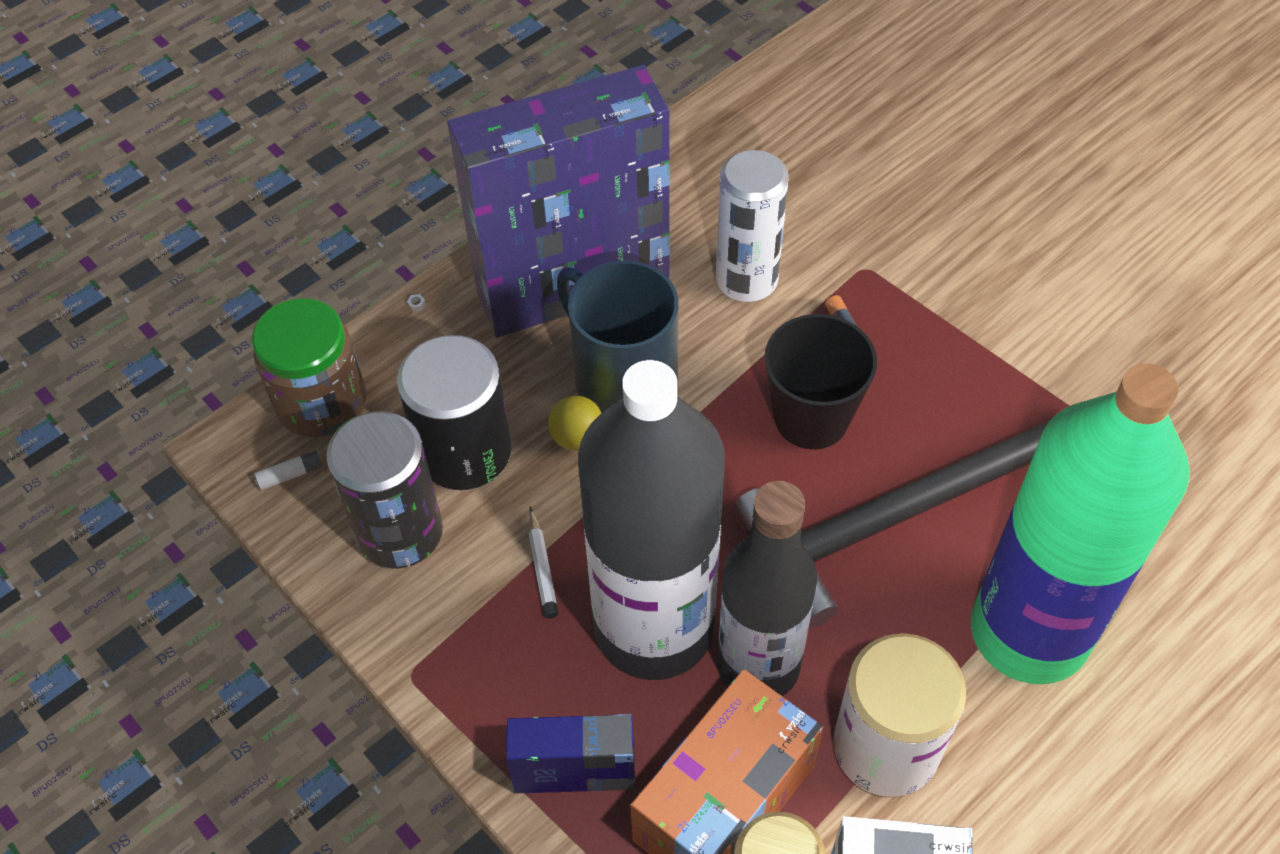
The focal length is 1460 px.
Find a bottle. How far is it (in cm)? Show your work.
Position in the image: (652, 525)
Edges: (583, 520), (720, 520)
Size in the image = 720 - 583 = 137 px
Real size ≈ 8.4 cm
Depth = focal length × real size / size in the image = 1460 × 8.4 / 137 = 89.5 cm
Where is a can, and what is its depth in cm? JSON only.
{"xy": [456, 410], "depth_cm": 104.3}
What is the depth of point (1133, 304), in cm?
122.1
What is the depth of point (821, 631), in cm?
106.4
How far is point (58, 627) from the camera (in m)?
1.958
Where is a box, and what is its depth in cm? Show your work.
Position in the image: (562, 190)
Edges: (466, 230), (668, 173)
Size in the image = √((668 - 466)² + (230 - 173)²) = 210 px
Real size ≈ 16.1 cm
Depth = focal length × real size / size in the image = 1460 × 16.1 / 210 = 111.9 cm
